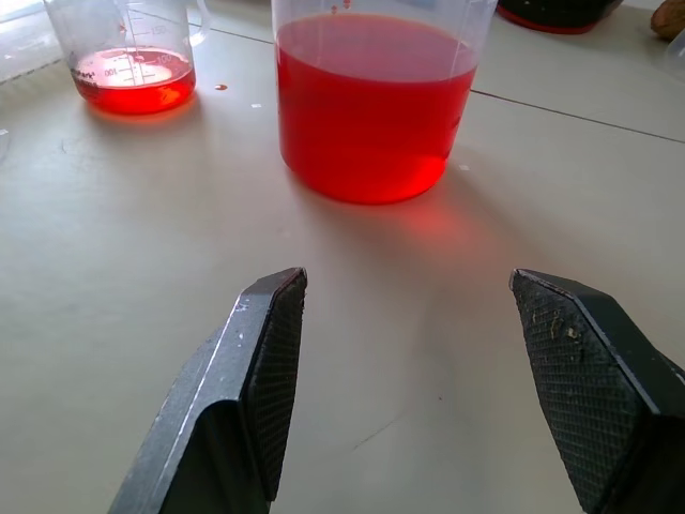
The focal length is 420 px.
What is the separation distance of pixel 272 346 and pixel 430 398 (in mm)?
70

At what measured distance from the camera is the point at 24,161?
0.20 m

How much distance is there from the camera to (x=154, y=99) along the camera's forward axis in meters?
0.23

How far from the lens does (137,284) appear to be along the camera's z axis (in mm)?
151

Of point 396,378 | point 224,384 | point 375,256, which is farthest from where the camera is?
point 375,256

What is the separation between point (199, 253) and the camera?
0.16 meters

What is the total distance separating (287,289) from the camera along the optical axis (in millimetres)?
83

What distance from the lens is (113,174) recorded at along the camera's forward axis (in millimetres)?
195

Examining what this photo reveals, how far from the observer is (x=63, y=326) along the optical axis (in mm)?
136

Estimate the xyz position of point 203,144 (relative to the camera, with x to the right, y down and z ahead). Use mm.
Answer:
(-68, -60, 219)

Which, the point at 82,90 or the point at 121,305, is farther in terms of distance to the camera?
the point at 82,90

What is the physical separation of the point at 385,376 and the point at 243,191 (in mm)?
110

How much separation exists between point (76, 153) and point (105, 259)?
8.0 cm

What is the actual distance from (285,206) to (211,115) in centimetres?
9.1

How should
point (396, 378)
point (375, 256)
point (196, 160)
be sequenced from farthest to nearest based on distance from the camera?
point (196, 160)
point (375, 256)
point (396, 378)

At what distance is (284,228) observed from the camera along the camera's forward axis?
17.9 cm

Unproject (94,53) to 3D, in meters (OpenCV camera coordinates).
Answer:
(-0.121, -0.104, 0.211)

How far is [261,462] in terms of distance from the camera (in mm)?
64

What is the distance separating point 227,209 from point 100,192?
0.06m

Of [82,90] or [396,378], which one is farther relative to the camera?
[82,90]

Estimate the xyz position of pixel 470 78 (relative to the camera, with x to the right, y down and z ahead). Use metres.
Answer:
(0.059, -0.079, 0.185)

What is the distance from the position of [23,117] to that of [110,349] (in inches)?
6.49
